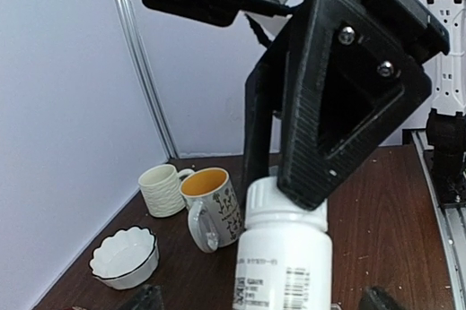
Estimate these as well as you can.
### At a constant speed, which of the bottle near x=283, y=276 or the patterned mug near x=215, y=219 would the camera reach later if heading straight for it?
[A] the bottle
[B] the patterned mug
B

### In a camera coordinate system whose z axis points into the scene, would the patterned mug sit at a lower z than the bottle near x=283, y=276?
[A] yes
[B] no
B

